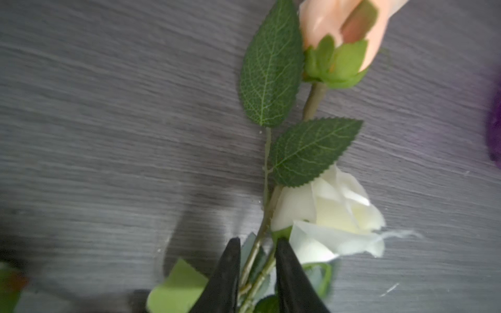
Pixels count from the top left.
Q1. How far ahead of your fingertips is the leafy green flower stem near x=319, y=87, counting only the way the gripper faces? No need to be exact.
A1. Around 0.04 meters to go.

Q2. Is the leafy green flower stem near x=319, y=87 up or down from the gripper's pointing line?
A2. The gripper should go up.

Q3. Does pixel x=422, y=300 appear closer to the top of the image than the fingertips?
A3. No.

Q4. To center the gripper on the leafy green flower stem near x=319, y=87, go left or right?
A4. Pretty sure it's right.

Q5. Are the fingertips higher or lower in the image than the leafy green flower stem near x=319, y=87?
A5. The fingertips are lower in the image.

